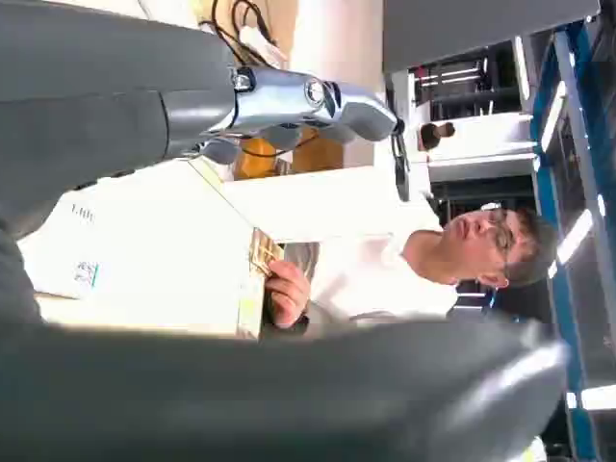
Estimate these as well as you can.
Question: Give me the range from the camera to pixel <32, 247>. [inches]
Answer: ~12.2 inches

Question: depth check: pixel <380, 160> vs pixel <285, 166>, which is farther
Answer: Pixel <285, 166>

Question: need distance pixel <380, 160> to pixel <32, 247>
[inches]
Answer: ~16.5 inches

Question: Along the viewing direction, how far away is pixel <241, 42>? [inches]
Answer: ~27.1 inches

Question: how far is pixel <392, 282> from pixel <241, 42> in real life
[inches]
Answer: ~22.4 inches

